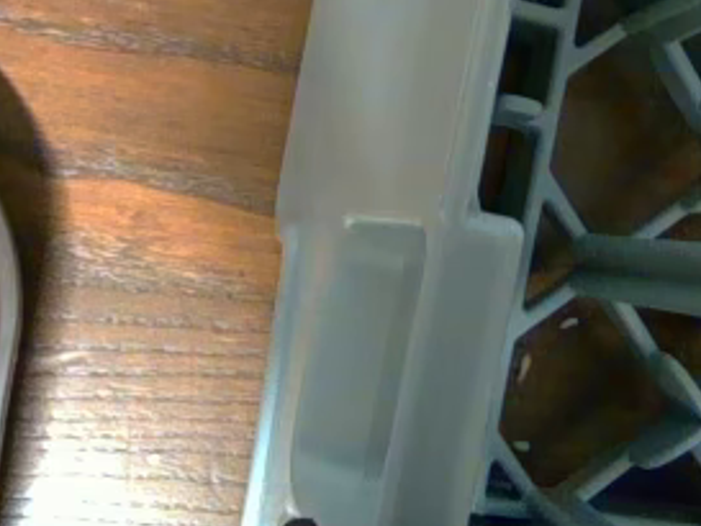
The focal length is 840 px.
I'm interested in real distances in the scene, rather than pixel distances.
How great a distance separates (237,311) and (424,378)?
9.8 centimetres

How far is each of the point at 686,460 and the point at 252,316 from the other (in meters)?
0.097

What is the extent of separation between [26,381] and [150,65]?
6.8cm

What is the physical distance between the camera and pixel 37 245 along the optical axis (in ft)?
0.543

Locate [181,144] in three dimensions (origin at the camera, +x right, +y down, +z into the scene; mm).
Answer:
(-34, -24, 169)

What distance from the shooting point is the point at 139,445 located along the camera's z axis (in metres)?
0.170

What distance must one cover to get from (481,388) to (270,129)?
0.104 metres

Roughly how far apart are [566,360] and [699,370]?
1.16 inches

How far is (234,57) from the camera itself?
0.170 metres

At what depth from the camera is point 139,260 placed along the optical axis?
0.169 m

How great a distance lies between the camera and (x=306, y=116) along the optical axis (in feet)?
0.522

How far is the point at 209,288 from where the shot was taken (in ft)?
0.562

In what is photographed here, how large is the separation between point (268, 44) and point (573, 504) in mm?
111

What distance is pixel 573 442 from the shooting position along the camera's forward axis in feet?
0.595

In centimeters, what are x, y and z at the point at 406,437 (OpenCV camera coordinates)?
(0.5, 1.7, 7.9)

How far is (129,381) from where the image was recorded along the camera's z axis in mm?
169

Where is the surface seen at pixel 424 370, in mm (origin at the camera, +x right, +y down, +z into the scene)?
(7, 10, 79)

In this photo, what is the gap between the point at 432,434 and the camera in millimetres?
79
